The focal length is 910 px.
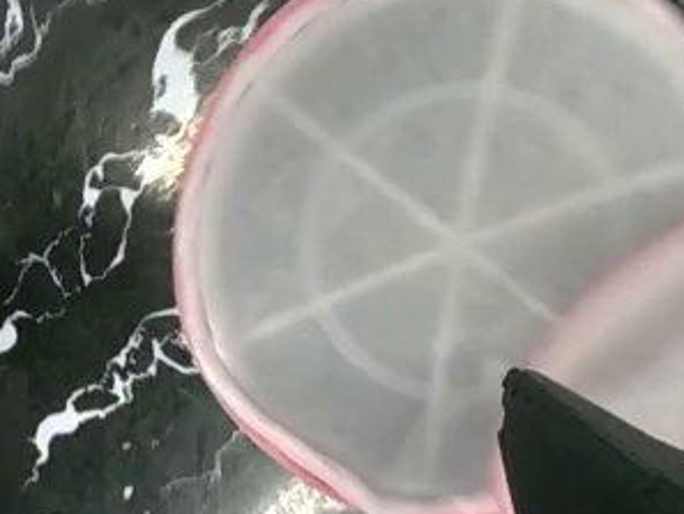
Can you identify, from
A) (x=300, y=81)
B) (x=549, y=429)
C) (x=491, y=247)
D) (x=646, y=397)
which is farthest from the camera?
(x=491, y=247)

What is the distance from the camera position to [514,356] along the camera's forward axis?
265 millimetres

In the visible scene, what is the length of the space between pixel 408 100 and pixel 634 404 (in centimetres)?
9.7

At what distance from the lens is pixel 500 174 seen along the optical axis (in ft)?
0.842

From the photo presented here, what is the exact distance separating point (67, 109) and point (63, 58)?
16 mm

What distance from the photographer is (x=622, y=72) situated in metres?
0.241

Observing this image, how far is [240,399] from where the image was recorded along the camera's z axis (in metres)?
0.246

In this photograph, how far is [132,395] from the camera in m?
0.280

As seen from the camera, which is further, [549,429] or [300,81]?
[300,81]

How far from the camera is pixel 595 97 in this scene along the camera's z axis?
0.805 ft

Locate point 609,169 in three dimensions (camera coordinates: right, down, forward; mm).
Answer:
(72, -24, 253)

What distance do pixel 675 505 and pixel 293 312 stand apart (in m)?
0.169

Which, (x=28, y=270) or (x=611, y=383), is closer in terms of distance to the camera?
(x=611, y=383)

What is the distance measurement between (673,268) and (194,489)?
6.08 inches

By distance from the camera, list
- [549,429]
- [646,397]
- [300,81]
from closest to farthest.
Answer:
1. [549,429]
2. [646,397]
3. [300,81]

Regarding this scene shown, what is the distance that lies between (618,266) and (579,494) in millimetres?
155

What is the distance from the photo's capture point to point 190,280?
244 millimetres

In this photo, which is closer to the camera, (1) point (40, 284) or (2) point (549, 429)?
(2) point (549, 429)

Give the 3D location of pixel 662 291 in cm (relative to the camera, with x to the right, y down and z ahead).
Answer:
(7.7, 0.8, 22.5)

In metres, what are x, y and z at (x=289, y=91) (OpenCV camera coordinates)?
(-0.014, -0.044, 0.240)

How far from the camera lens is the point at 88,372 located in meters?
0.281

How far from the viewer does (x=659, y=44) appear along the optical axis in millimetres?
236

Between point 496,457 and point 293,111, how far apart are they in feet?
0.366
